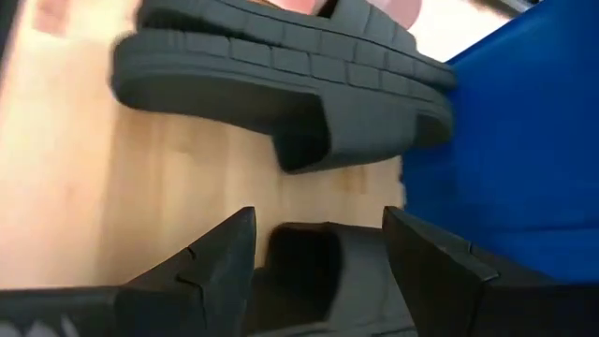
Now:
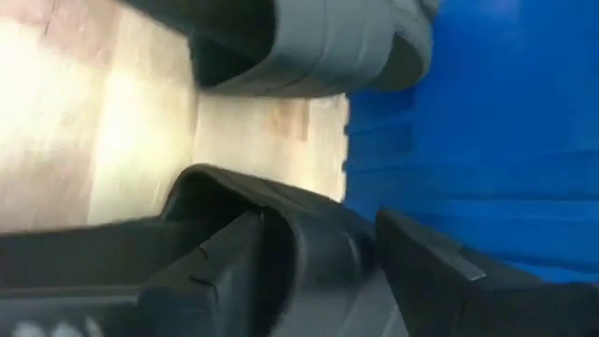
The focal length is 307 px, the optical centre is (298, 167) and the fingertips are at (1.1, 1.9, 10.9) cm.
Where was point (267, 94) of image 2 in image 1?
[332, 169]
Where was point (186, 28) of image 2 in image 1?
[270, 132]
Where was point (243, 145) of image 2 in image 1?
[318, 204]
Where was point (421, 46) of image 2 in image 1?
[441, 116]
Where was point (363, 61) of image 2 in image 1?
[398, 141]
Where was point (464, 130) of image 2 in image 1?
[496, 172]
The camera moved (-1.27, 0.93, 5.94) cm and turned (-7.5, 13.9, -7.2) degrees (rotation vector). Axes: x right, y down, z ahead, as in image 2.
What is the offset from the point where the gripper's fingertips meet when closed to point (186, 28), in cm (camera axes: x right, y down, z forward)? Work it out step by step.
Match in image 1: (270, 132)
Lens distortion: small
With the camera's turn undone = (270, 132) rotated by (7.5, -13.9, 7.2) degrees = (198, 79)
Shift in y = 79 - 28 = 51 px
Pixels from centre = 79 - 167 = -88 px
Depth = (focal length * move down - pixels from centre * move ahead) / shift = (307 * 0.93 - (-88) * 5.94) / 51 = (285.51 - (-522.72)) / 51 = 808.23 / 51 = 15.8 cm
Right of the camera = (x - centre x) * depth / focal length = (186 - 298) * 15.8 / 307 = -5.8 cm
Down from the camera = (y - centre y) * depth / focal length = (28 - 167) * 15.8 / 307 = -7.2 cm
Offset = (right, down, depth) - fingertips = (-5.8, -7.2, 15.8) - (1.1, 1.9, 10.9) = (-6.9, -9.1, 4.9) cm
Between the fingers? no
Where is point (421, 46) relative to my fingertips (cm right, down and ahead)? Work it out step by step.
Match in image 1: (441, 116)
Lens distortion: small
With the camera's turn undone = (441, 116) rotated by (7.5, -13.9, 7.2) degrees = (368, 92)
Shift in x = 368 - 421 = -53 px
Pixels from centre = 368 - 298 = 70 px
Depth = (focal length * move right - pixels from centre * move ahead) / shift = (307 * (-1.27) - 70 * 5.94) / (-53) = (-389.89 - 415.8) / (-53) = -805.69 / (-53) = 15.2 cm
Right of the camera: about 6.2 cm
Down from the camera: about -6.1 cm
Offset = (right, down, depth) - fingertips = (6.2, -6.1, 15.2) - (1.1, 1.9, 10.9) = (5.1, -8.0, 4.3) cm
Between the fingers? no
